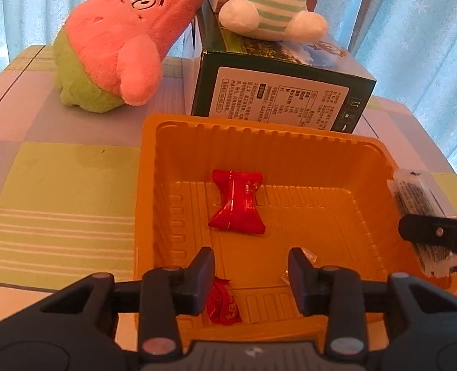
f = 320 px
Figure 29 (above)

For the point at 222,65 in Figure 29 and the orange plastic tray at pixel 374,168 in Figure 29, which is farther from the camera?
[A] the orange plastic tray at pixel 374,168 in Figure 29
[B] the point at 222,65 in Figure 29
A
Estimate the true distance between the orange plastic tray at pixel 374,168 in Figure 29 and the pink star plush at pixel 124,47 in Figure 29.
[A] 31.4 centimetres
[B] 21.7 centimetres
A
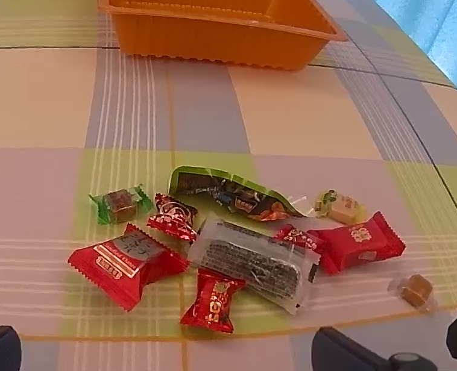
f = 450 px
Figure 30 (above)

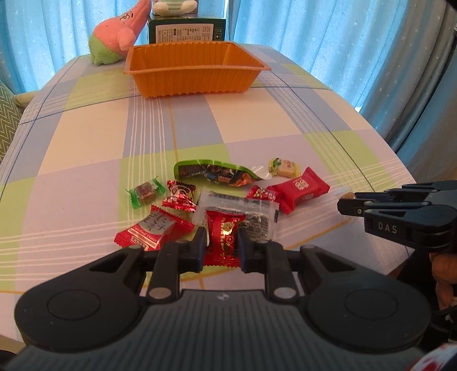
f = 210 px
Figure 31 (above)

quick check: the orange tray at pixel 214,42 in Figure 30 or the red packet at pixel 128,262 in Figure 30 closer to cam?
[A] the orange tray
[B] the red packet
B
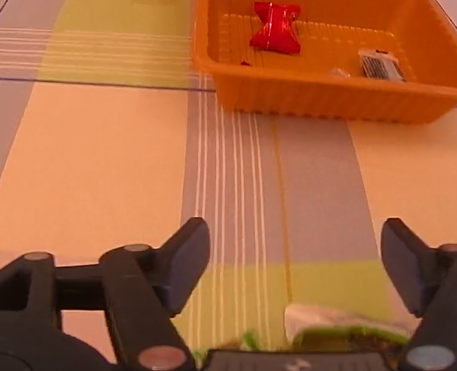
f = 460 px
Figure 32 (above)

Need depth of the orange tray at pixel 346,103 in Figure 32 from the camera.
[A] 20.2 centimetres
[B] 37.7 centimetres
B
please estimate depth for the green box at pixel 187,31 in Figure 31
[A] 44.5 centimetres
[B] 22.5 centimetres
A
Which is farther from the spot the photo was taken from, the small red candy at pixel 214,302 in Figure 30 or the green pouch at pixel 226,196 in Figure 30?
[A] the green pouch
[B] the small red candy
A
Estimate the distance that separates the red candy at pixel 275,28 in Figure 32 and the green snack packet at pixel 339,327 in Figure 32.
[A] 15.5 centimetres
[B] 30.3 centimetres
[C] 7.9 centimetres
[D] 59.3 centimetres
B
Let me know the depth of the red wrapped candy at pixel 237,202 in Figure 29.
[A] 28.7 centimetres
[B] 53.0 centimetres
A
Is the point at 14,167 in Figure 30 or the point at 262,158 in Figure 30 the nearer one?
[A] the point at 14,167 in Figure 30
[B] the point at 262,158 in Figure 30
A
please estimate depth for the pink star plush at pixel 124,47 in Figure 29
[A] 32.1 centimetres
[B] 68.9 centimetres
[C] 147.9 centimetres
A
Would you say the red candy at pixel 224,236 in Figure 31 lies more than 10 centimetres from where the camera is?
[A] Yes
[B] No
A
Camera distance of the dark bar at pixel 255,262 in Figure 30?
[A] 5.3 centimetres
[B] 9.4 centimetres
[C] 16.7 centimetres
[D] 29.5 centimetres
D
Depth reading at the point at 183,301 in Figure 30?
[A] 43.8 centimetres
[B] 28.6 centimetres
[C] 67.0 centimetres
B
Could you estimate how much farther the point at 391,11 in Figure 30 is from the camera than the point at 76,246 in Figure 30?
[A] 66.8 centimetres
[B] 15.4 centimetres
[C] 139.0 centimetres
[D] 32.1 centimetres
A
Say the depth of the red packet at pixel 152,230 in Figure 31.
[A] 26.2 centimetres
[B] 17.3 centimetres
B
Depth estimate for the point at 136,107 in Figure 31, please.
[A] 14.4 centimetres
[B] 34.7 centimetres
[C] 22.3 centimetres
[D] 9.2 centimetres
B
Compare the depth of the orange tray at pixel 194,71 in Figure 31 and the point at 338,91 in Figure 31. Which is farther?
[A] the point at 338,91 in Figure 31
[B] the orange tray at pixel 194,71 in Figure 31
A
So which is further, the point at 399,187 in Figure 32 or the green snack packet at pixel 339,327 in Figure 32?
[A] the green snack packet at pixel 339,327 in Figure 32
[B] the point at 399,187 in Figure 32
B
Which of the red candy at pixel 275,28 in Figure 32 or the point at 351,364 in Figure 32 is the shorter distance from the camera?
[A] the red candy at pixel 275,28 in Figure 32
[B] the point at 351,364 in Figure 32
B
